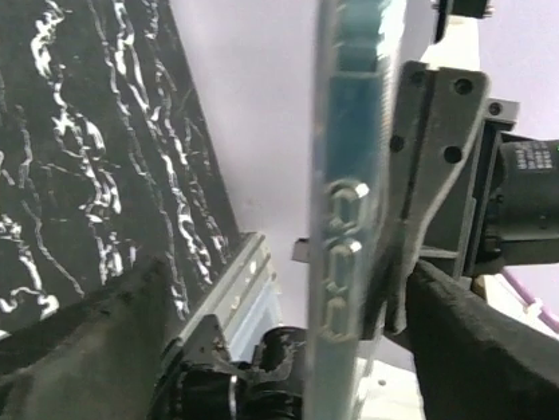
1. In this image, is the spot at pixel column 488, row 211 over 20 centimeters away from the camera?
Yes
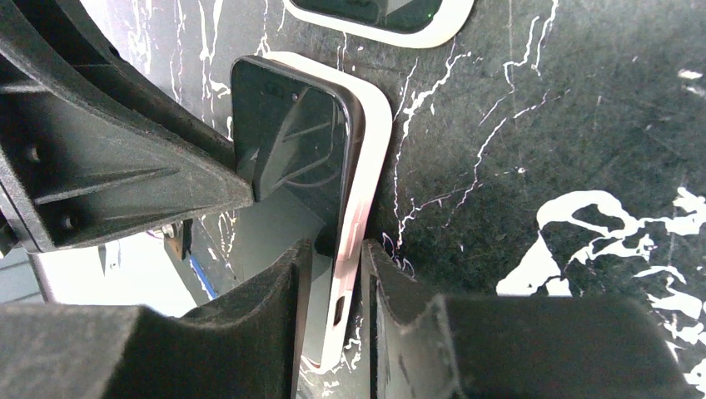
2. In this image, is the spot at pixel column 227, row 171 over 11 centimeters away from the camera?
Yes
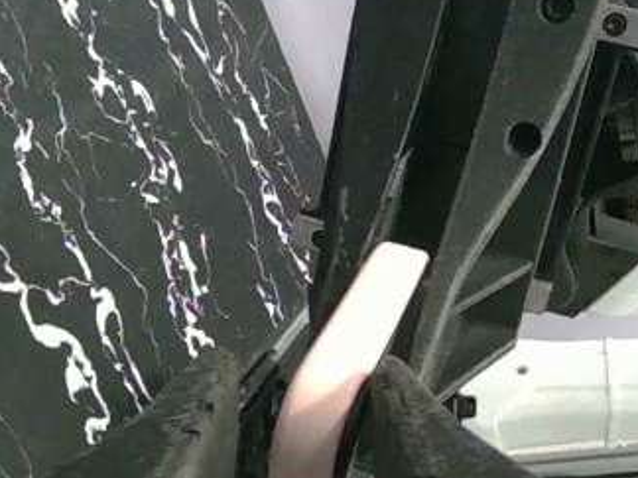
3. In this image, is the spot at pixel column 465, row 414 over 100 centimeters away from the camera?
No
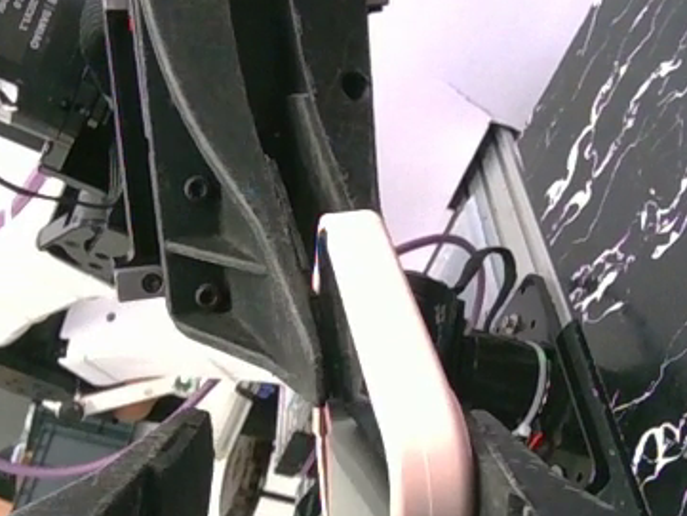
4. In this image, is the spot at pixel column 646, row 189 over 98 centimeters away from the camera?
No
